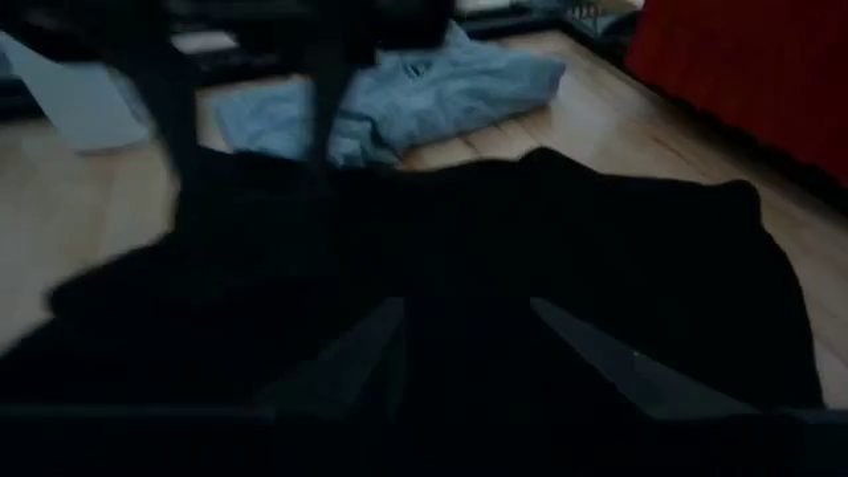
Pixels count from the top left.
- How far ahead of your fingertips is the cloth located at (431, 94), counting only the way the gripper faces, in cm?
- About 34.7 centimeters.
- Tell me how to nudge the arm so it's aiming right at the cloth located at (431, 94). Answer in cm.
- The move is 0.5 centimeters left and 4.2 centimeters up.
